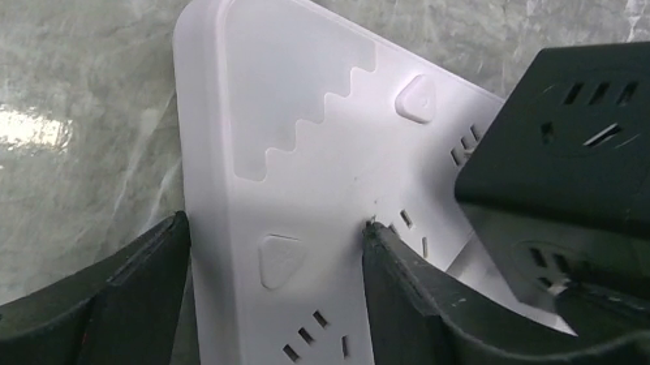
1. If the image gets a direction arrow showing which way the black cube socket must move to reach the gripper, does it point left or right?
left
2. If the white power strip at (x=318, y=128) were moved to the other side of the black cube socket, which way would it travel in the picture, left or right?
right
